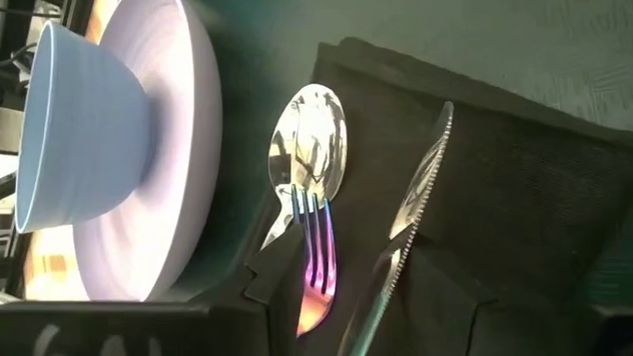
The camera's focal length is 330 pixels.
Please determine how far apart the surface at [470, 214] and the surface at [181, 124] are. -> Around 0.204 m, point to point.
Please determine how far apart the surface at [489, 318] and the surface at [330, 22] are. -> Around 0.148 m, point to point.
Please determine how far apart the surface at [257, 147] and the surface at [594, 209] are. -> Around 0.151 m, point to point.
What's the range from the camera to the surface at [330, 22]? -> About 0.161 m from the camera.
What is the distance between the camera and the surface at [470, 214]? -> 0.104 m from the camera.
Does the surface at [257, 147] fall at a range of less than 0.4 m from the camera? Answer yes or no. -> Yes.
